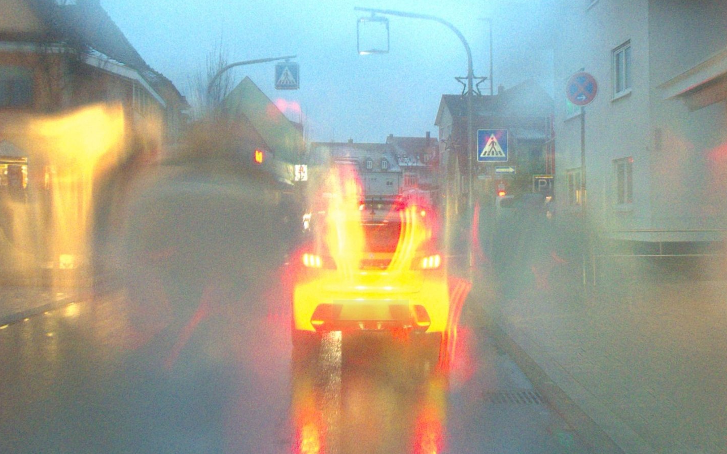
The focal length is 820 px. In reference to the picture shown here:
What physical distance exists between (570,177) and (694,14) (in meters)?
7.81

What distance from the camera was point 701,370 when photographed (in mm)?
7179

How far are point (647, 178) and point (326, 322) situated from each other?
13.1 m

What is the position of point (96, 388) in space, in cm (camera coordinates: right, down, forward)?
(-223, 128, 697)

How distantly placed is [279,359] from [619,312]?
510 cm

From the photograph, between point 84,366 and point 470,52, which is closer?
point 84,366

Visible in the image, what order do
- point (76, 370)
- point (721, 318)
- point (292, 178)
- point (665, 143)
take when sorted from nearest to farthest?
1. point (76, 370)
2. point (721, 318)
3. point (665, 143)
4. point (292, 178)

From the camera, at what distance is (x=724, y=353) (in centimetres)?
771

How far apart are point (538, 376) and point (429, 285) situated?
57.3 inches

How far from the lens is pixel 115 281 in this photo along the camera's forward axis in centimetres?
1655

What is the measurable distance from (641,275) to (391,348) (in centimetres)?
1011

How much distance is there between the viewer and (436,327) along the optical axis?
8197mm

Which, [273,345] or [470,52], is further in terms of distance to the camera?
[470,52]

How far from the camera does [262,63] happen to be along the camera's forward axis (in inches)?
1032

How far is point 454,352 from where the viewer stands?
8.37 meters

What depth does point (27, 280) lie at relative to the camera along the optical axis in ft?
51.2

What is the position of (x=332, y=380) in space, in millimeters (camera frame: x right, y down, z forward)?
(-301, 1427, 8075)

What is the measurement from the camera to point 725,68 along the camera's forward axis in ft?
39.0

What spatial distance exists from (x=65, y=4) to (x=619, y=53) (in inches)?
531

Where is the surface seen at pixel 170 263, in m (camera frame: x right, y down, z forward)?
(-5.07, 0.91, 21.68)

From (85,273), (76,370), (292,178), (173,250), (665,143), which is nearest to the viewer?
(76,370)

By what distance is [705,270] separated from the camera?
1734 cm
